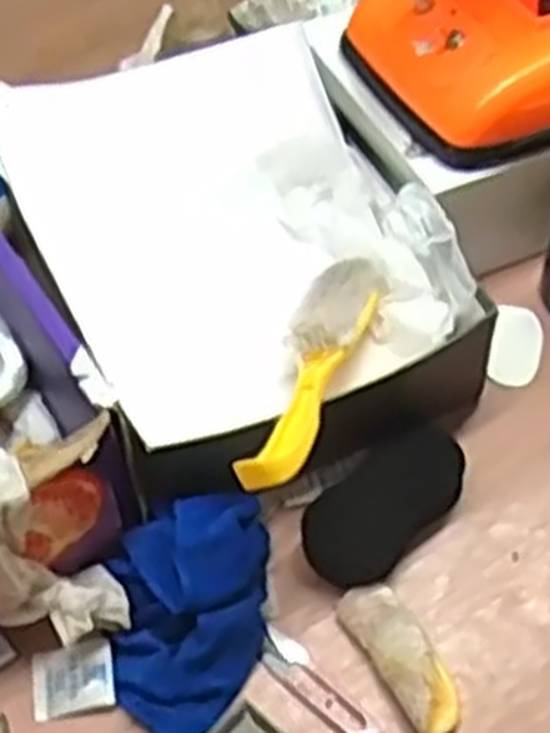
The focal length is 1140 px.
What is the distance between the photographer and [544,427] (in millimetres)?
817

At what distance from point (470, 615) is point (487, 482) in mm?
102

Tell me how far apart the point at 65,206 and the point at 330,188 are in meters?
0.194

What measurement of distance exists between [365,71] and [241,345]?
24.1cm

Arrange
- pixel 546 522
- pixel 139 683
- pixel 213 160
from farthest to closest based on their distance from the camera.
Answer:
pixel 213 160
pixel 546 522
pixel 139 683

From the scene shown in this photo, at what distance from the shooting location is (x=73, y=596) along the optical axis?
0.673m

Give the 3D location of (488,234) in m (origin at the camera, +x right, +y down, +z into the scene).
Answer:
(0.173, -0.107, 0.920)

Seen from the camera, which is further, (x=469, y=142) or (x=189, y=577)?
(x=469, y=142)

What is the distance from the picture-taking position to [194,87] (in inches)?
34.80

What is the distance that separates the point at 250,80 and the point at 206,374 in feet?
0.815

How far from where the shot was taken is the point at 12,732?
0.679 metres

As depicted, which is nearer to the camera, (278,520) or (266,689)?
(266,689)

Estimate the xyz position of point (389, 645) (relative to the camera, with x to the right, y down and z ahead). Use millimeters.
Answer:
(71, 172, 692)

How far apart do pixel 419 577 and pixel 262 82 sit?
39.7cm

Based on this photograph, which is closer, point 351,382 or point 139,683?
point 139,683

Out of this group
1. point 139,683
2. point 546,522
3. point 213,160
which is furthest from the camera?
point 213,160

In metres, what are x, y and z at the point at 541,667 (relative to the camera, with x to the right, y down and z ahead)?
(0.166, 0.188, 0.692)

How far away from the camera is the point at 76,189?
0.855m

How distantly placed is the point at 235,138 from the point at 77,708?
1.415ft

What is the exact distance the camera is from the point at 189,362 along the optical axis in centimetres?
78.9

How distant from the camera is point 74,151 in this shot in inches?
34.05

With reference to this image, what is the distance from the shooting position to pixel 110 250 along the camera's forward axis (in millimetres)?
838

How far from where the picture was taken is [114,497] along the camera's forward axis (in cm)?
69.9
